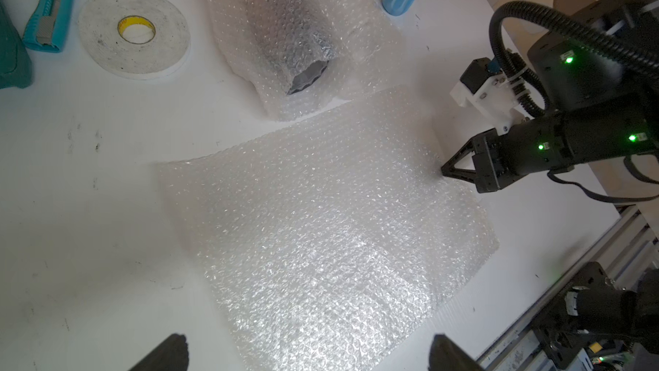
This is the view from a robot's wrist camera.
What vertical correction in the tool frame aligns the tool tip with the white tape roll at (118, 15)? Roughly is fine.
151mm up
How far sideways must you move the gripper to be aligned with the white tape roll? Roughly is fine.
238mm left
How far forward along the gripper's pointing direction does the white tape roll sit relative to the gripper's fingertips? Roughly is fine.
313mm
